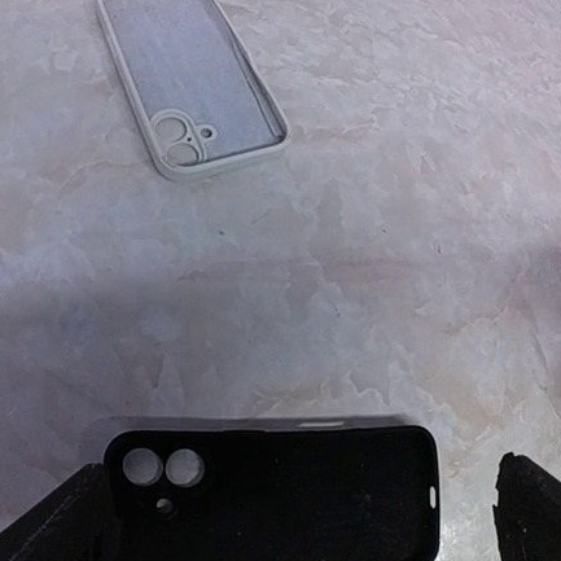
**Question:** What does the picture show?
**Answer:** A black phone case and a clear, pale-rimmed phone case on a marbled surface, with dark gripper fingers at the lower edges.

**Question:** Distance between end-effector fingertips and the matte black case located at (272, 485) (m)? Number only.
**Answer:** 0.098

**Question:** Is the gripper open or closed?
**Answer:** Open

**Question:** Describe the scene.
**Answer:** Two phone cases lie on a pale, marble-patterned surface. A black one is at the bottom, between the dark gripper fingers, and a clear one with a whitish rim is at the top left. The rest of the surface is mostly bare, with a shadow across the left side.

